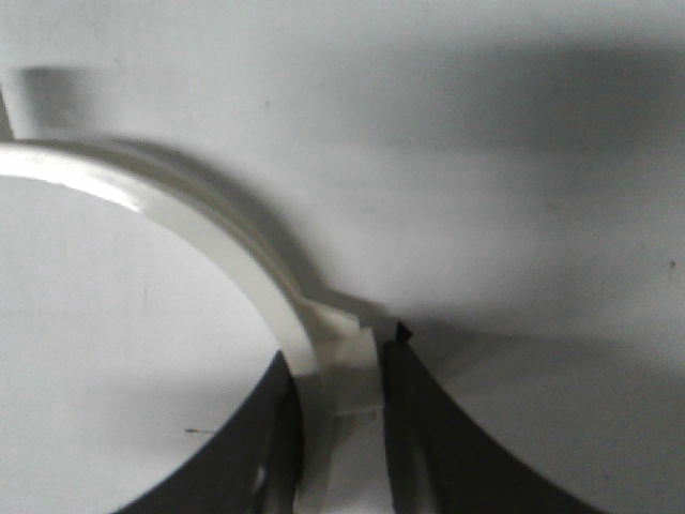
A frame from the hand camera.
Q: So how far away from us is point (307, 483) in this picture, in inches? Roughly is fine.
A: 3 in
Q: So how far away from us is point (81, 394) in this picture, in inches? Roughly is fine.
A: 5 in
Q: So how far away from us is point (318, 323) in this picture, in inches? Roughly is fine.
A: 4 in
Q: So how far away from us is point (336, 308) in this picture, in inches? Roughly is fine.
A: 5 in
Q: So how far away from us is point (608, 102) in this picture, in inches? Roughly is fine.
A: 5 in
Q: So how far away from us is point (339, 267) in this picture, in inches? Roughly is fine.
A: 5 in
